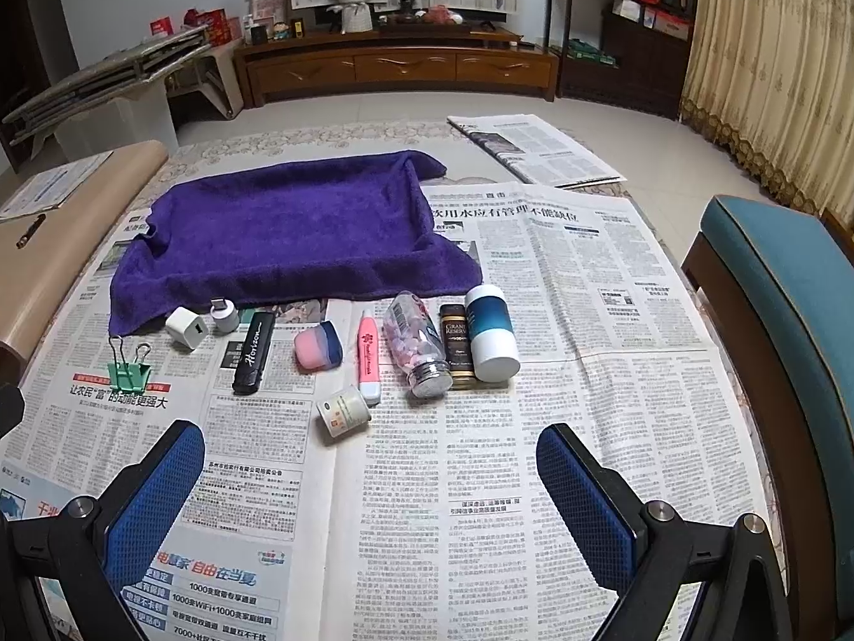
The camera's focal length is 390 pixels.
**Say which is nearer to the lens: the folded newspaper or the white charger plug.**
the white charger plug

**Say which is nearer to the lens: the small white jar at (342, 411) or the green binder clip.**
the small white jar

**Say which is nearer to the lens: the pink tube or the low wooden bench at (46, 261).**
the pink tube

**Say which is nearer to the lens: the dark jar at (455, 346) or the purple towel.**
the dark jar

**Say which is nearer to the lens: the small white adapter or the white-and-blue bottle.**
the white-and-blue bottle

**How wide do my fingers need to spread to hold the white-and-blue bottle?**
~3.5 cm

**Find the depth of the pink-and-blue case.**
~30.8 cm

